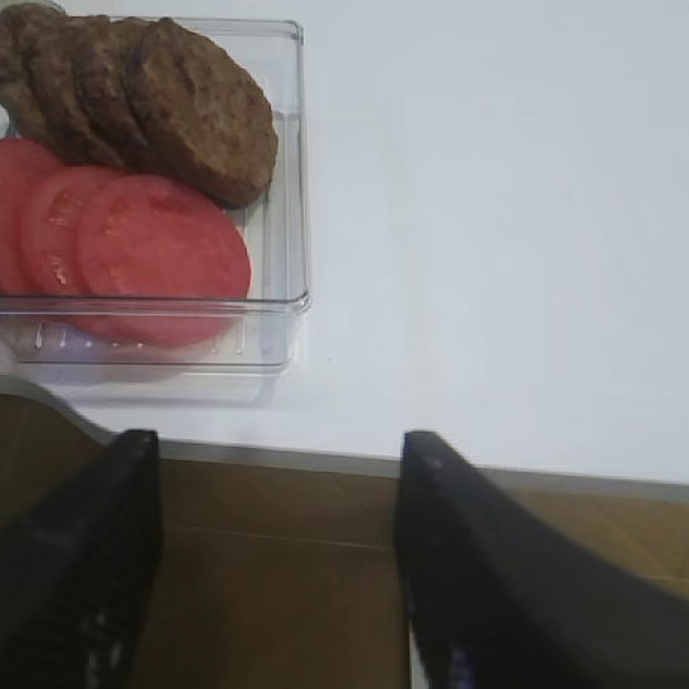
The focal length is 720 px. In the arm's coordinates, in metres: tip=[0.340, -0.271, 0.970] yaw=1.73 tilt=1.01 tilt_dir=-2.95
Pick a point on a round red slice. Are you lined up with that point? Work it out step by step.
Round red slice: at (3, 171)
Spot straight below the gripper: (294, 674)
Offset right in the image ≈ -0.114 m
Offset up in the image ≈ 0.172 m
Image right, in the arm's axes = (cos(yaw), sin(yaw)) = (cos(1.73), sin(1.73)) = (-0.159, 0.987)
Image up, in the arm's axes = (-sin(yaw), cos(yaw)) = (-0.987, -0.159)
Move = offset right × image right + offset up × image up = -0.114 × (-0.159, 0.987) + 0.172 × (-0.987, -0.159) = (-0.152, -0.140) m
New position = tip + move = (0.340, -0.271) + (-0.152, -0.140) = (0.188, -0.411) m
Distance to move = √((-0.152)² + (-0.140)²) = 0.207 m
Lined up (within 0.02 m)? 0.207 ≥ 0.02, so no
